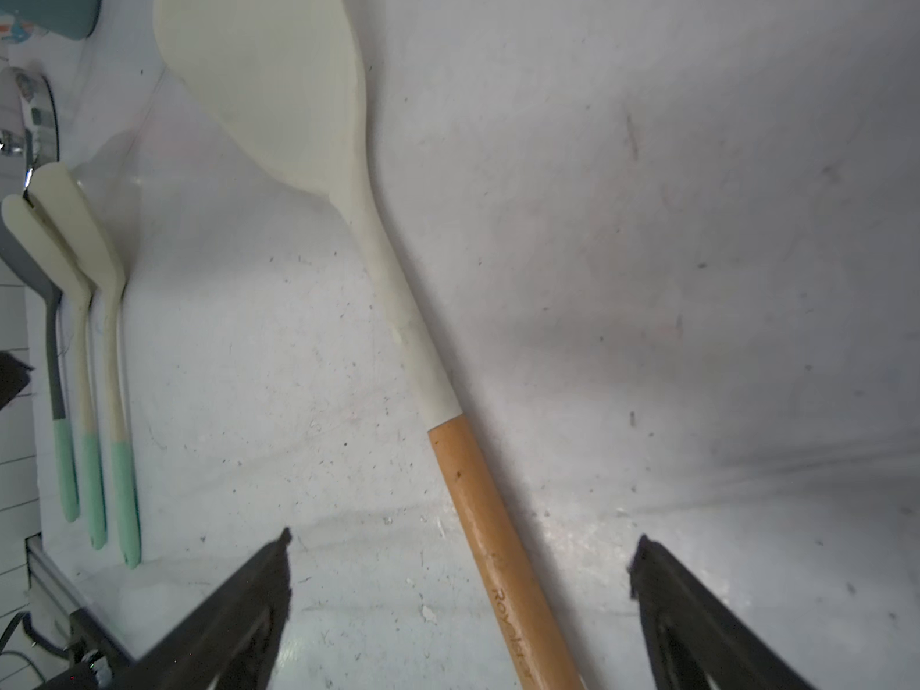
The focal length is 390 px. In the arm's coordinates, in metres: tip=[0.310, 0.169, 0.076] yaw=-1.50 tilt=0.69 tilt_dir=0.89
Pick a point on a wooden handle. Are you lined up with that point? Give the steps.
Wooden handle: pixel (538, 650)
Spot straight below the gripper: (548, 483)
Error right in the picture ≈ 0.001 m
Error up in the picture ≈ -0.052 m
Picture right, in the arm's axes = (cos(yaw), sin(yaw)) = (cos(-1.50), sin(-1.50)) = (0.071, -0.997)
Picture up, in the arm's axes = (-sin(yaw), cos(yaw)) = (0.997, 0.071)
Move = error right * picture right + error up * picture up = 0.001 * (0.071, -0.997) + (-0.052) * (0.997, 0.071) = (-0.052, -0.005) m
New position = tip + move = (0.310, 0.169) + (-0.052, -0.005) = (0.258, 0.164) m
Length of the move = sqrt((-0.052)^2 + (-0.005)^2) = 0.052 m
Lined up (within 0.02 m)? 0.052 >= 0.02, so no
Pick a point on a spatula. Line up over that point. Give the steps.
Spatula: pixel (263, 56)
Spot straight below the gripper: (548, 483)
Error right in the picture ≈ -0.130 m
Error up in the picture ≈ 0.175 m
Picture right, in the arm's axes = (cos(yaw), sin(yaw)) = (cos(-1.50), sin(-1.50)) = (0.071, -0.997)
Picture up, in the arm's axes = (-sin(yaw), cos(yaw)) = (0.997, 0.071)
Move = error right * picture right + error up * picture up = -0.130 * (0.071, -0.997) + 0.175 * (0.997, 0.071) = (0.165, 0.142) m
New position = tip + move = (0.310, 0.169) + (0.165, 0.142) = (0.475, 0.311) m
Length of the move = sqrt(0.165^2 + 0.142^2) = 0.218 m
Lined up before moving (within 0.02 m)? 0.218 >= 0.02, so no
